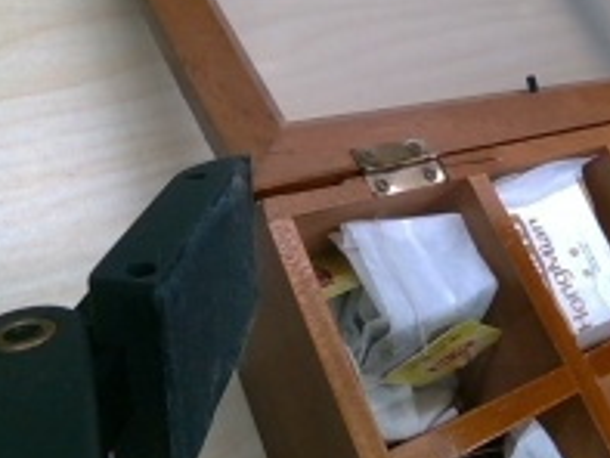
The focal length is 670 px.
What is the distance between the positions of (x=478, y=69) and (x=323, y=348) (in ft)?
0.604

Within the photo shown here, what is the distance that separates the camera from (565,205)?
0.211 m

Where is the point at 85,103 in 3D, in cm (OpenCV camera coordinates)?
(-6.6, -3.9, 21.2)

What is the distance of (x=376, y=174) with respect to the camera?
17.4 cm

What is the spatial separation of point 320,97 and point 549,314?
0.117 m

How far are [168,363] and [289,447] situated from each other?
10.5 centimetres

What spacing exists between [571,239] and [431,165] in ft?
0.197

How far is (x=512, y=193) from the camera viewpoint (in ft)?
0.666

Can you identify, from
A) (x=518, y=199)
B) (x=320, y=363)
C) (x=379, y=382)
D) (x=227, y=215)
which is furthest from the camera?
(x=518, y=199)

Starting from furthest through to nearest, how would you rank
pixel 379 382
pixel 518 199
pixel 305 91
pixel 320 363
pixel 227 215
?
pixel 305 91, pixel 518 199, pixel 379 382, pixel 320 363, pixel 227 215

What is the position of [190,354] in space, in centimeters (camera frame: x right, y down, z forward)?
(-1.2, 1.4, 7.9)

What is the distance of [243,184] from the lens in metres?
0.098

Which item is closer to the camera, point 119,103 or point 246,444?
point 246,444

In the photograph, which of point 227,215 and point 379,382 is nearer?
point 227,215

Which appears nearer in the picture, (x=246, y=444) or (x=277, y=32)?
(x=246, y=444)

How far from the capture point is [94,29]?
224 mm

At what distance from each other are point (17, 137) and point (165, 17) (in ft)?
0.178

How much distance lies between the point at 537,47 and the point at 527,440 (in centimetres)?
21.2

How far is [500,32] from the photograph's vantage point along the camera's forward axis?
0.305 meters

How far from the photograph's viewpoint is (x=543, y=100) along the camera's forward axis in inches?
8.59

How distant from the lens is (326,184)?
0.560 ft

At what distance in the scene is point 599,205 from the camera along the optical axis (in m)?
0.215

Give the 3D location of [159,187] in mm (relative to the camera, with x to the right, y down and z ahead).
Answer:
(-43, -13, 208)
